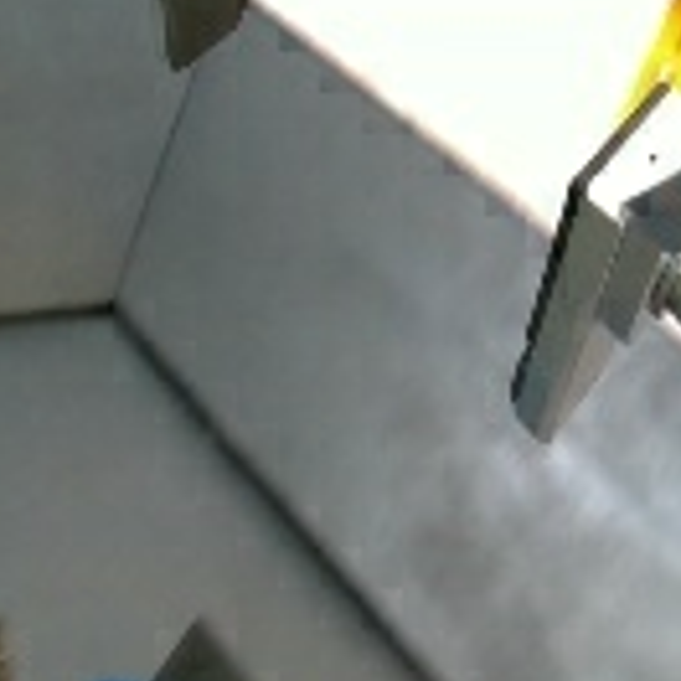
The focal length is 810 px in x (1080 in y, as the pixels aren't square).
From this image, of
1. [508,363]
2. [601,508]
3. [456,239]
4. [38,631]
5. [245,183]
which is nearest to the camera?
[38,631]

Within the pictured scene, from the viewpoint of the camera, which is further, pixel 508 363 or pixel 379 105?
pixel 379 105

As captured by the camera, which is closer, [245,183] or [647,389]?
[647,389]

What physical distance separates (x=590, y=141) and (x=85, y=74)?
13.31 inches

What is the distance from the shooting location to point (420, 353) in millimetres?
465

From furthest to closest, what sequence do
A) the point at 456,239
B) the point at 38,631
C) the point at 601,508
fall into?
the point at 456,239
the point at 601,508
the point at 38,631

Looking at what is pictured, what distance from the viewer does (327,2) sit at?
658 millimetres

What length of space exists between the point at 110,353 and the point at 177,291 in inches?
2.00

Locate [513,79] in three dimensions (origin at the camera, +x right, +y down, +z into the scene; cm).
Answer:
(12.3, -14.0, 58.3)

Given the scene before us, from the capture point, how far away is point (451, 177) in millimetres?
514

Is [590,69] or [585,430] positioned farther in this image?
[590,69]

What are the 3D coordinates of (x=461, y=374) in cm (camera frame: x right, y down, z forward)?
(6.8, 1.4, 45.8)

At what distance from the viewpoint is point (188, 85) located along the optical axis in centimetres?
57.3

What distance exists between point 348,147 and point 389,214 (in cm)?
5.1

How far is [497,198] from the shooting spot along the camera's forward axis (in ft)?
1.658

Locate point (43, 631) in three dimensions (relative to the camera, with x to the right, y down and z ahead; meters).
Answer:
(-0.118, 0.087, 0.316)

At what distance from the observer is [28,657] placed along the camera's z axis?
1.000 feet

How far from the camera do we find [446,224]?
1.641 feet

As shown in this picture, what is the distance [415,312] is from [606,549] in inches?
5.68

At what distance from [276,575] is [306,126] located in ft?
0.784

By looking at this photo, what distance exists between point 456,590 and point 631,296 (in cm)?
32.1

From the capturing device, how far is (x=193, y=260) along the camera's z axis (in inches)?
20.07

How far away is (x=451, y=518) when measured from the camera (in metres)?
0.424
